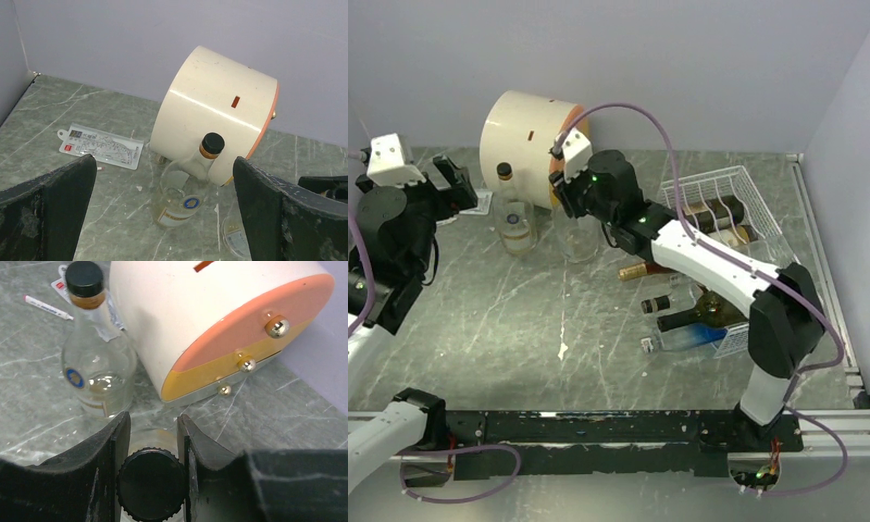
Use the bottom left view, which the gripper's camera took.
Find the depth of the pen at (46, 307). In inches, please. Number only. 17.2
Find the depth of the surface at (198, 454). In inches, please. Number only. 3.1
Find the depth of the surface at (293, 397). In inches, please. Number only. 18.4
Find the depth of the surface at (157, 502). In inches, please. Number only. 3.8
